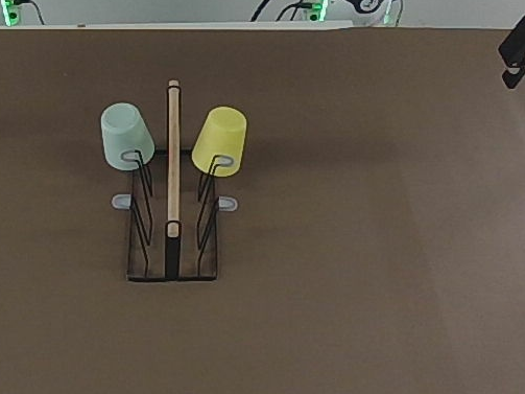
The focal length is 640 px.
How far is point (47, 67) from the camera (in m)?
1.18
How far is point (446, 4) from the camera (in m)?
2.05
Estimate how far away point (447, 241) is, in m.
0.99
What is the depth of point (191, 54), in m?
1.21
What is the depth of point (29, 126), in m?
1.11
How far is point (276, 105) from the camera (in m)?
1.14
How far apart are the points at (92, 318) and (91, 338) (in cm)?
2.8
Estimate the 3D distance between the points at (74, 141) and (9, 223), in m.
0.18
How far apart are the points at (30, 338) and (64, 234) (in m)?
0.17
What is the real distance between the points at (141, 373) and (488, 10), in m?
1.78
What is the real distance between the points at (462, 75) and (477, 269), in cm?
39.7
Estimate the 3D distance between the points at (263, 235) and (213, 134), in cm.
18.7
